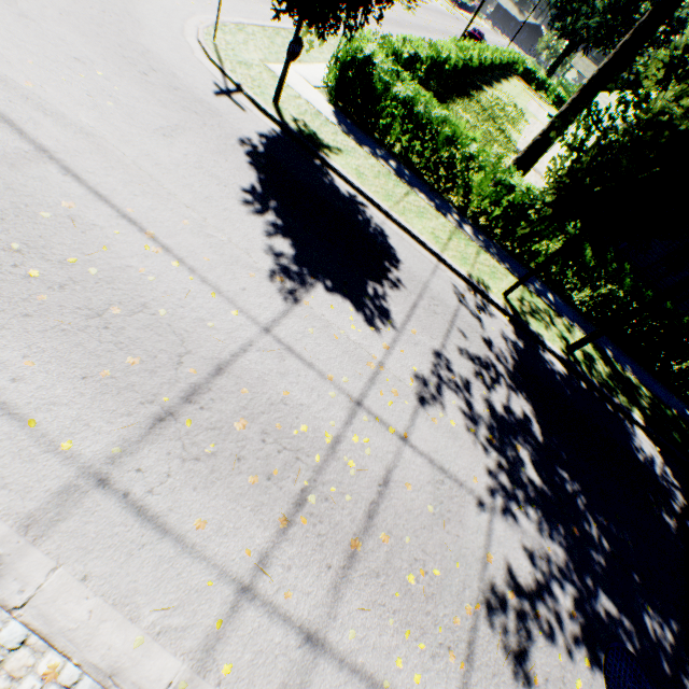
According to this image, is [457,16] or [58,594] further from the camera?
[457,16]

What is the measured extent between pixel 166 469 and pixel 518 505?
537 cm

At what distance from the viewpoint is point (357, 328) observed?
6168 millimetres

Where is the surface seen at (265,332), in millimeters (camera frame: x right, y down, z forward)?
(-1189, -186, 5176)

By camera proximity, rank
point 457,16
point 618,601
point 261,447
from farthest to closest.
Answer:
1. point 457,16
2. point 618,601
3. point 261,447

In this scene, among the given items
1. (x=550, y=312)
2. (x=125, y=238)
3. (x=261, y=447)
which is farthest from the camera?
(x=550, y=312)

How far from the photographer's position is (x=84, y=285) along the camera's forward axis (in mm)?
4266

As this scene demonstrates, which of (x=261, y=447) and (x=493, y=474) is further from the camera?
(x=493, y=474)

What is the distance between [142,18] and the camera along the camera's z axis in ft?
27.6

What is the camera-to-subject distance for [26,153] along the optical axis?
4.90 meters

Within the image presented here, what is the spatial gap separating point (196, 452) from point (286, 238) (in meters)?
4.27

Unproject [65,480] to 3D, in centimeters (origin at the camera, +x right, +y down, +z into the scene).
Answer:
(-260, 127, 320)

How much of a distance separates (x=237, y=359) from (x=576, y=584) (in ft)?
20.6

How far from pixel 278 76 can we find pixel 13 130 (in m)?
7.58

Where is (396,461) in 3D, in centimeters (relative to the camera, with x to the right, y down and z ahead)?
(77, 171, 505)

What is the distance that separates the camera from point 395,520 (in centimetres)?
455

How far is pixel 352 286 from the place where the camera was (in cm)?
673

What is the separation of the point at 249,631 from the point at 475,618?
2879mm

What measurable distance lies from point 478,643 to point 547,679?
3.69 ft

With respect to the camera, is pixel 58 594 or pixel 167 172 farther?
pixel 167 172

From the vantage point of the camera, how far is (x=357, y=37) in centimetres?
1009

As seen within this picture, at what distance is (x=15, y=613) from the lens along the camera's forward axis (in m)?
2.65

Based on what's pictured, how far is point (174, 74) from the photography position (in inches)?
305
